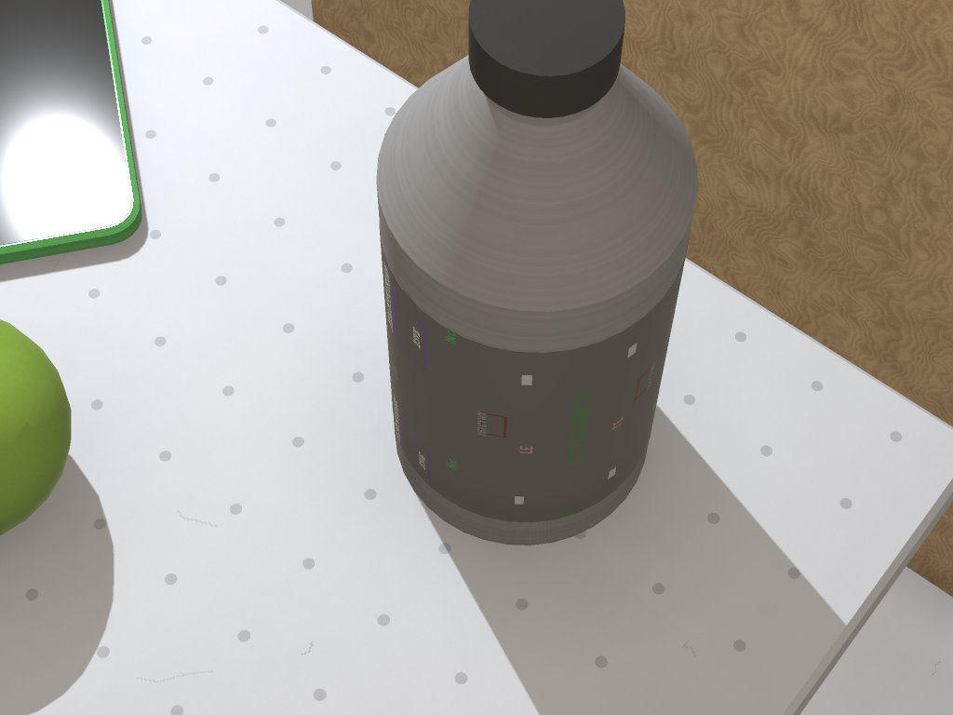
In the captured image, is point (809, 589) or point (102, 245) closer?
point (809, 589)

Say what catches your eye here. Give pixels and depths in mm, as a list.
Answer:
- bottle (531, 270): 372 mm

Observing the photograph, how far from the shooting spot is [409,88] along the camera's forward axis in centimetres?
55.6

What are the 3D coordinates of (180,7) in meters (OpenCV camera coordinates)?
(-0.093, -0.110, 0.571)

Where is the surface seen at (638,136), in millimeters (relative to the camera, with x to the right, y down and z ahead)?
(33, -45, 372)

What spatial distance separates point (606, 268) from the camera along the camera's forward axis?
375mm

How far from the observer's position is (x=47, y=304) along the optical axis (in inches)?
20.38

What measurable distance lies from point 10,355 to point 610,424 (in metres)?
0.150

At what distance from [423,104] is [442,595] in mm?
147

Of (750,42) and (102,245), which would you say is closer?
(102,245)

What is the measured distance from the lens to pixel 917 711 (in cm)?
129.4

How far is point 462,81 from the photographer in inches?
14.55

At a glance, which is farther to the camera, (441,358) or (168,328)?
(168,328)

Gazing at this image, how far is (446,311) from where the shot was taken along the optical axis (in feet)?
1.275

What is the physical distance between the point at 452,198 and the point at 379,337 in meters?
0.146

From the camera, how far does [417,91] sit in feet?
1.312

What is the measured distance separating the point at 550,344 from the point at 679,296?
0.139 m

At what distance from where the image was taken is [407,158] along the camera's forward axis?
1.256ft
